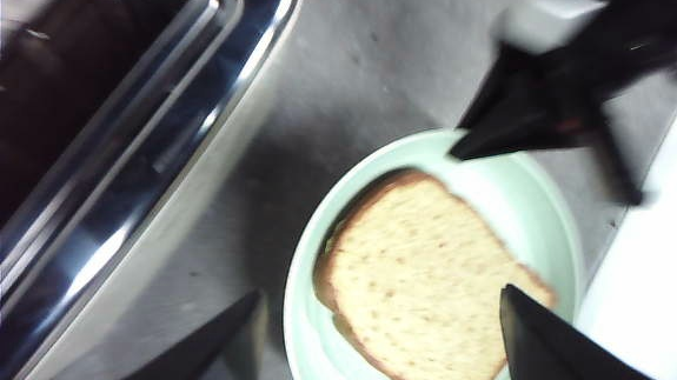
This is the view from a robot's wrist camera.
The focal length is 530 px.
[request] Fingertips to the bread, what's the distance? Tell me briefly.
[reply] The bread is located 0.181 m from the end effector's fingertips.
